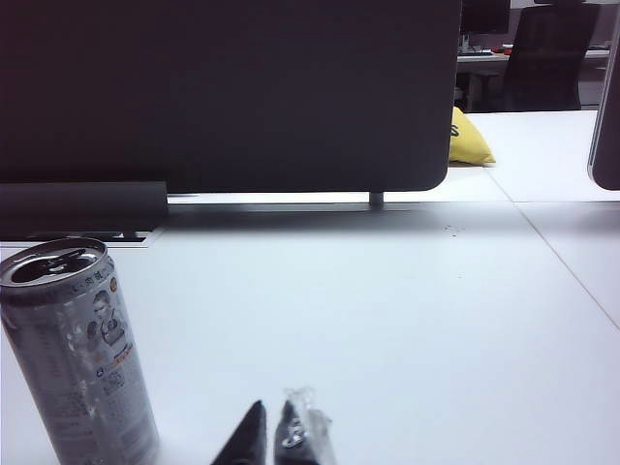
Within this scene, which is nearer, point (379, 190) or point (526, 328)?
point (526, 328)

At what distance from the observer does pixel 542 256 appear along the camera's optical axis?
1.662ft

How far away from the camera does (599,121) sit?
0.596m

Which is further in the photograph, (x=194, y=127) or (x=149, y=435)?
(x=194, y=127)

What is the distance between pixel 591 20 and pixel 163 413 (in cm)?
329.8

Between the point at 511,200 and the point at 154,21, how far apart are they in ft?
1.842

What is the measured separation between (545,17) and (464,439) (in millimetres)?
3109

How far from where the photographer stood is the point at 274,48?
577 millimetres

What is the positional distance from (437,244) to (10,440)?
17.92 inches

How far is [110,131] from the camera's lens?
25.29 inches

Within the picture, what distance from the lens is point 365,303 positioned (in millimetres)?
435

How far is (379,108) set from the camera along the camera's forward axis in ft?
1.963

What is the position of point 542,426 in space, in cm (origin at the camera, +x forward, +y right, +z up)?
(29.5, 15.1, -13.0)

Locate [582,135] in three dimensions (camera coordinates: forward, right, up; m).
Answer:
(1.016, 0.613, 0.220)

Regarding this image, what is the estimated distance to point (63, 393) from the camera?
0.230 m

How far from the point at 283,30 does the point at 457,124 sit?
437mm

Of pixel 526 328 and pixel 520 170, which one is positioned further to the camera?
pixel 520 170

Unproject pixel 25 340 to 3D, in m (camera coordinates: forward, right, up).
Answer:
(0.215, -0.141, -0.053)

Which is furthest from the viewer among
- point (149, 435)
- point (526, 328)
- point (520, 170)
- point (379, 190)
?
point (520, 170)

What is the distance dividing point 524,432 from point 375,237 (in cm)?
31.3

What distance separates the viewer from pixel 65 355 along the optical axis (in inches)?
8.74

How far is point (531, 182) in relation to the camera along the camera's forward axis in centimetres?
73.8

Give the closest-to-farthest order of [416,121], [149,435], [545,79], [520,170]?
1. [149,435]
2. [416,121]
3. [520,170]
4. [545,79]
